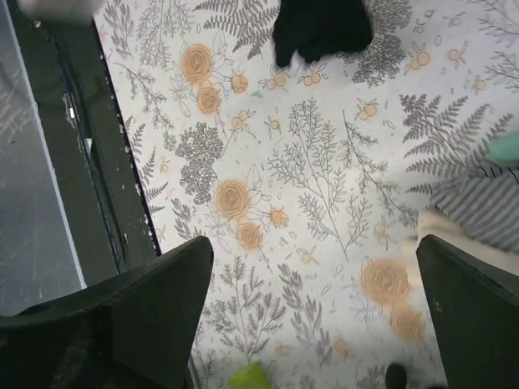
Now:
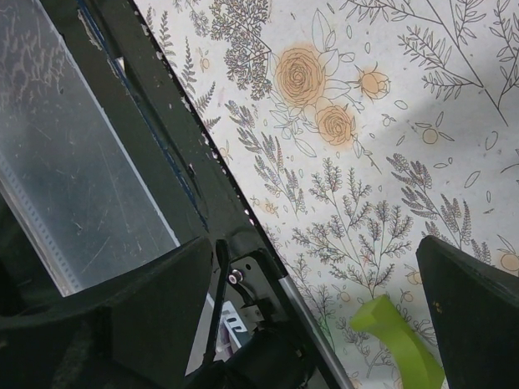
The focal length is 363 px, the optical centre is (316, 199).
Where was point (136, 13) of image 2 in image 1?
[118, 115]
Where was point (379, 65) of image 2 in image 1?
[284, 208]
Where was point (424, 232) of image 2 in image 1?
[293, 319]
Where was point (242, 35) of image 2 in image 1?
[199, 160]
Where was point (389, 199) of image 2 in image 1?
[274, 292]
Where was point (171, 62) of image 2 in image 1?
[136, 157]
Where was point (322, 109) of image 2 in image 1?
[242, 223]
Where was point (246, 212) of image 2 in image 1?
hidden
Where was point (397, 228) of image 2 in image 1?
[275, 313]
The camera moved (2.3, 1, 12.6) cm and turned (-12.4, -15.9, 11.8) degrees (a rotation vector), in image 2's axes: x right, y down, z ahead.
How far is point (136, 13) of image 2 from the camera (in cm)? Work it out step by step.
In image 1: (118, 115)
Lens distortion: small
Corrected for the turn = (118, 115) rotated by (12.4, 15.9, -11.8) degrees = (206, 73)
Disparity in x = 206 - 136 = 70 px
Pixels from centre = 206 - 316 = -110 px
Depth = (focal length * move right - pixels from centre * move ahead) / disparity = (363 * 2.3 - (-110) * 12.6) / 70 = (834.9 - (-1386)) / 70 = 2220.9 / 70 = 31.7 cm
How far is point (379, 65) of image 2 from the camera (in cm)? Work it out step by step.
In image 1: (284, 208)
Lens distortion: small
Corrected for the turn = (284, 208) rotated by (12.4, 15.9, -11.8) degrees = (380, 124)
Disparity in y = 124 - 65 = 59 px
Pixels from centre = 124 - 199 = -75 px
Depth = (focal length * move down - pixels from centre * move ahead) / disparity = (363 * 1 - (-75) * 12.6) / 59 = (363 - (-945)) / 59 = 1308 / 59 = 22.2 cm
